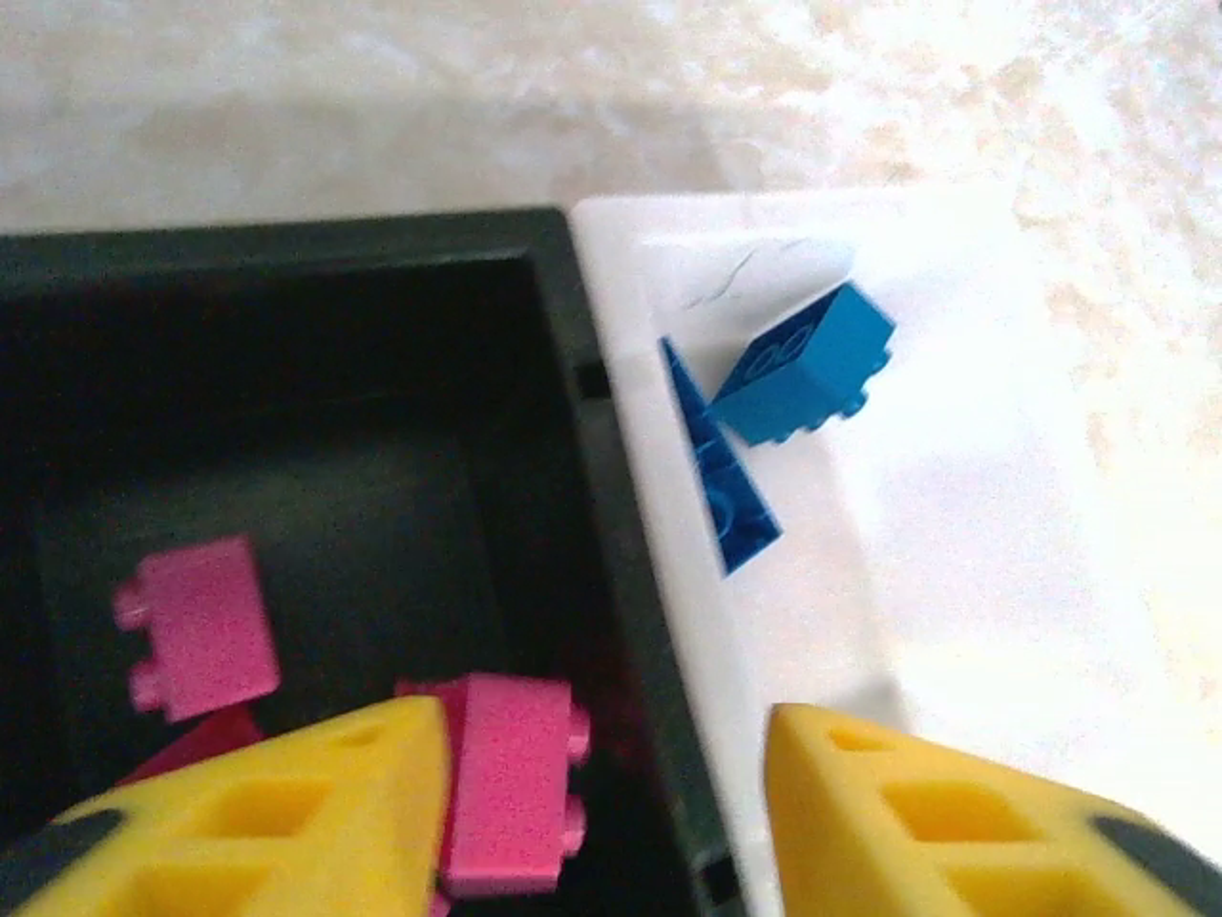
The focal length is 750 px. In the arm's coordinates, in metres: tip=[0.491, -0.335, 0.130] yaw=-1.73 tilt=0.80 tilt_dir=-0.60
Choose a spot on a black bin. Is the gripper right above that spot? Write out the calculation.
Black bin: at (375, 396)
Spot straight below the gripper: (489, 710)
Gap right in the image: about -0.020 m
Gap up in the image: about 0.074 m
Image right, in the arm's axes = (cos(yaw), sin(yaw)) = (cos(-1.73), sin(-1.73)) = (-0.159, -0.987)
Image up, in the arm's axes = (-sin(yaw), cos(yaw)) = (0.987, -0.159)
Move = gap right * image right + gap up * image up = -0.020 * (-0.159, -0.987) + 0.074 * (0.987, -0.159) = (0.076, 0.008) m
Goal = tip + move = (0.491, -0.335) + (0.076, 0.008) = (0.567, -0.327) m
Distance to move = sqrt(0.076^2 + 0.008^2) = 0.076 m
Lined up (within 0.02 m)? 0.076 >= 0.02, so no
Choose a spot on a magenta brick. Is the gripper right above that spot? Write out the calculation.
Magenta brick: at (193, 597)
Spot straight below the gripper: (489, 710)
Gap right in the image: about -0.053 m
Gap up in the image: about 0.020 m
Image right, in the arm's axes = (cos(yaw), sin(yaw)) = (cos(-1.73), sin(-1.73)) = (-0.159, -0.987)
Image up, in the arm's axes = (-sin(yaw), cos(yaw)) = (0.987, -0.159)
Move = gap right * image right + gap up * image up = -0.053 * (-0.159, -0.987) + 0.020 * (0.987, -0.159) = (0.028, 0.049) m
Goal = tip + move = (0.491, -0.335) + (0.028, 0.049) = (0.519, -0.286) m
Distance to move = sqrt(0.028^2 + 0.049^2) = 0.056 m
Lined up (within 0.02 m)? 0.056 >= 0.02, so no
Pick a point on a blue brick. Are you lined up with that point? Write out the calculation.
Blue brick: at (804, 373)
Spot straight below the gripper: (489, 710)
Gap right in the image: about 0.080 m
Gap up in the image: about 0.081 m
Image right, in the arm's axes = (cos(yaw), sin(yaw)) = (cos(-1.73), sin(-1.73)) = (-0.159, -0.987)
Image up, in the arm's axes = (-sin(yaw), cos(yaw)) = (0.987, -0.159)
Move = gap right * image right + gap up * image up = 0.080 * (-0.159, -0.987) + 0.081 * (0.987, -0.159) = (0.067, -0.092) m
Goal = tip + move = (0.491, -0.335) + (0.067, -0.092) = (0.558, -0.427) m
Distance to move = sqrt(0.067^2 + (-0.092)^2) = 0.114 m
Lined up (within 0.02 m)? 0.114 >= 0.02, so no
